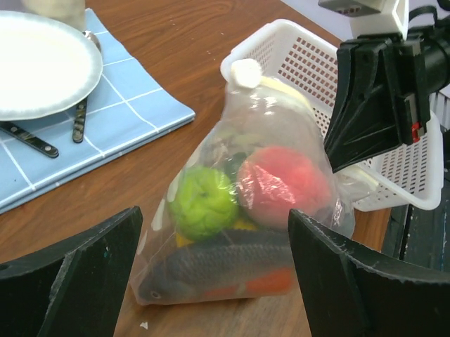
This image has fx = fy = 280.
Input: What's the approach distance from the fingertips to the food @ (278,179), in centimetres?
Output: Around 4.2 centimetres forward.
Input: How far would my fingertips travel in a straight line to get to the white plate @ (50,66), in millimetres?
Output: About 378 millimetres from the white plate @ (50,66).
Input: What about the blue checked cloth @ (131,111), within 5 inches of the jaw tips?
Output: no
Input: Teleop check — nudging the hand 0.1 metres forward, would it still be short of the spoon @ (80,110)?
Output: yes
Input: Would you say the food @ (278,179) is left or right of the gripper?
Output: It's right for the food @ (278,179).
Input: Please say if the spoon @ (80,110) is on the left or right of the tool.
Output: Hmm, left.
